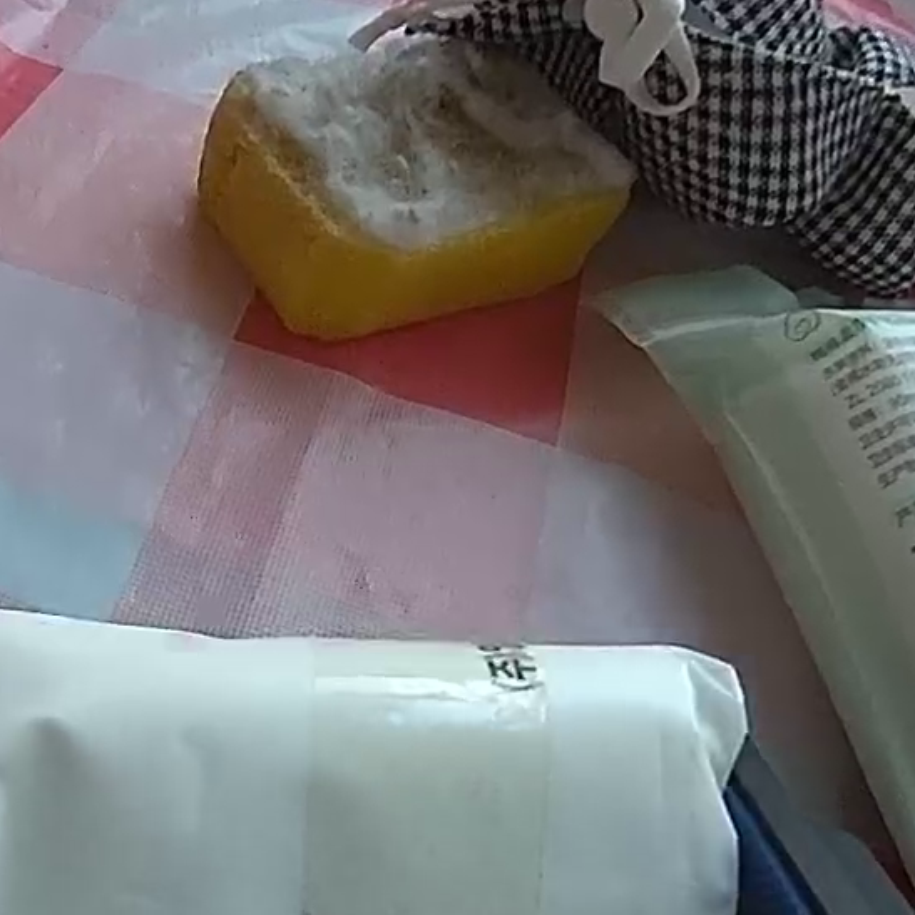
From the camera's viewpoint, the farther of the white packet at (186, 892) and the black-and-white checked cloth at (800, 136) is the black-and-white checked cloth.
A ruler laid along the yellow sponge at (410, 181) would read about 7 cm.
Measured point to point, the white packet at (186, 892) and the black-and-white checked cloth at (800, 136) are 15 cm apart.
